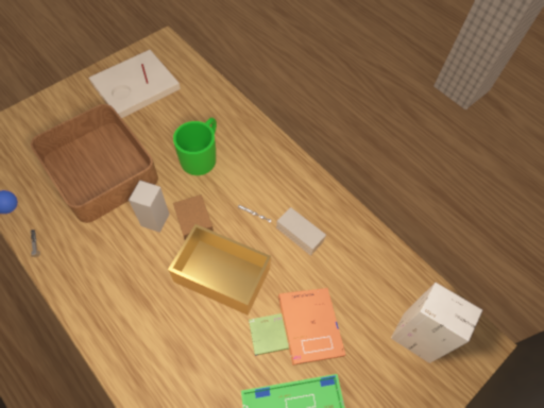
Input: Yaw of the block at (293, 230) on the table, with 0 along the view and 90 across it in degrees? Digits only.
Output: 53
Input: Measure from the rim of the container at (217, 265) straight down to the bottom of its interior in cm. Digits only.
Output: 5
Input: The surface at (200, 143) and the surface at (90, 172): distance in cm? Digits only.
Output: 20
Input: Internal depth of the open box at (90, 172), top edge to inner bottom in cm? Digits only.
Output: 5
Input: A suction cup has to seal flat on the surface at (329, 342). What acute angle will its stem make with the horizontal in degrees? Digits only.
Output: 79
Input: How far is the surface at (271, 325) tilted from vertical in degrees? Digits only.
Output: 90
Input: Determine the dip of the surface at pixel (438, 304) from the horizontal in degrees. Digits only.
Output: 0
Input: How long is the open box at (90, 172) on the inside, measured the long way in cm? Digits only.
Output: 17
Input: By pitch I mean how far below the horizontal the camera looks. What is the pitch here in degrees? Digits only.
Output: 61
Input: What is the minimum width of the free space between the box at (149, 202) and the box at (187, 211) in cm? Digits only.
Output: 1
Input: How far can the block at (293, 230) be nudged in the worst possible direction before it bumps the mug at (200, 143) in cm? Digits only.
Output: 16
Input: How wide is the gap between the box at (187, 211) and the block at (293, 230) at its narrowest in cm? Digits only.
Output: 11
